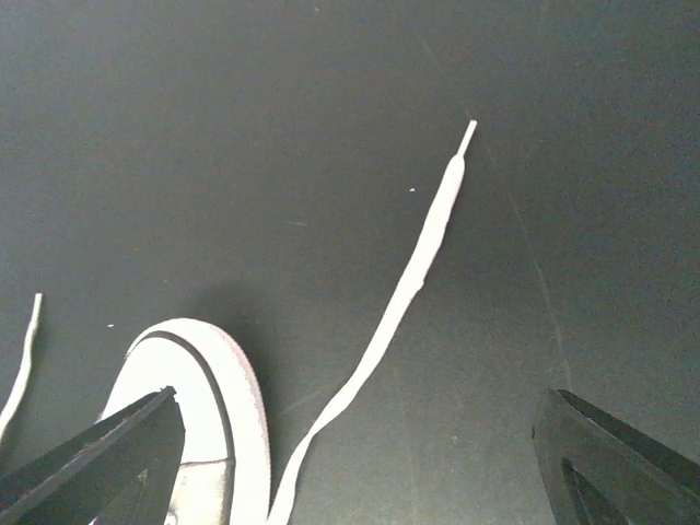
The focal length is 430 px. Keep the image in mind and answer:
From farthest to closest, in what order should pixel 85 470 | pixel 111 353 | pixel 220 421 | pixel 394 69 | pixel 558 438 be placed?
pixel 111 353
pixel 394 69
pixel 220 421
pixel 558 438
pixel 85 470

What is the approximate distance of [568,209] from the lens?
18.4 centimetres

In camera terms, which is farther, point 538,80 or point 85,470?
point 538,80

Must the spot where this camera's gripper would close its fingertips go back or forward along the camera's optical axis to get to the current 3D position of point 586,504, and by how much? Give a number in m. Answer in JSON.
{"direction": "back", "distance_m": 0.017}

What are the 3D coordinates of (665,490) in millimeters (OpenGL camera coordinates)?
(42, -30, -56)

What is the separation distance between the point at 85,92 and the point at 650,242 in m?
0.36

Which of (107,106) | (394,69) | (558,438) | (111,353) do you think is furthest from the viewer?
(107,106)

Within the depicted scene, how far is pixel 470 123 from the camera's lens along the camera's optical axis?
0.672 feet

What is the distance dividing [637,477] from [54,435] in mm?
309

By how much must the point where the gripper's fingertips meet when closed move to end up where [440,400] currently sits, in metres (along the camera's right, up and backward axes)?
(0.039, -0.027, -0.094)

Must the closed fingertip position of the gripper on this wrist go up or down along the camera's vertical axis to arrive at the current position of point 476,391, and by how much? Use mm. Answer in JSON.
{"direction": "down", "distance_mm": 22}

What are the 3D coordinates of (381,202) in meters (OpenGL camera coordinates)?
(0.018, 0.030, -0.214)

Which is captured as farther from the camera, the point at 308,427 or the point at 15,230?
the point at 15,230

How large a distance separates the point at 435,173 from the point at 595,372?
11.1cm

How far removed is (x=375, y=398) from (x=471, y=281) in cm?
7.0

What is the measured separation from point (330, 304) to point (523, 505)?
4.69 inches

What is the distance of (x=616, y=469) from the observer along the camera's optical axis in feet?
0.21

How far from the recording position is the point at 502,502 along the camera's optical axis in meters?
0.17

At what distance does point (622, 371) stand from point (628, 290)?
32mm

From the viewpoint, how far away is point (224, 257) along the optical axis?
0.24 meters

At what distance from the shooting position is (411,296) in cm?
20.0

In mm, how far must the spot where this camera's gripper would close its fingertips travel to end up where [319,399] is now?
118

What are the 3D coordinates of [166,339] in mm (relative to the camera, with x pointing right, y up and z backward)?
(-83, -35, -198)

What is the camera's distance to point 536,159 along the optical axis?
7.57 inches

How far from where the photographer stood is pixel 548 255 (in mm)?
184

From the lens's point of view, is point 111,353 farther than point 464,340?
Yes

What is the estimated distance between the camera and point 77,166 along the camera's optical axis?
294 millimetres
